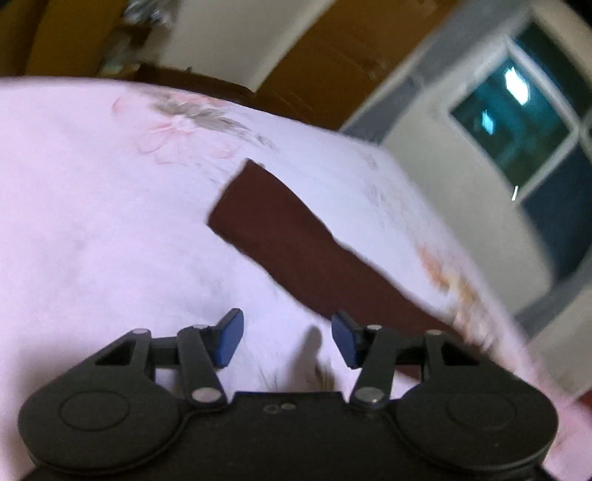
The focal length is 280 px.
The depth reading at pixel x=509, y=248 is 1.49 m.
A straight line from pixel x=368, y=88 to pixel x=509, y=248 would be 1.52 m long.
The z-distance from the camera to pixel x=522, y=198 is 1.39 m.
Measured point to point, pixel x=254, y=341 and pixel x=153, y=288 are 0.05 m apart.
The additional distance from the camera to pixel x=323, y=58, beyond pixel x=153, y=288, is 1.62 m.
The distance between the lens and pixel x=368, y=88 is 1.65 m.
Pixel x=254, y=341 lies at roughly 0.13 m from the camera.
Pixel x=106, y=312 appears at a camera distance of 0.09 m.
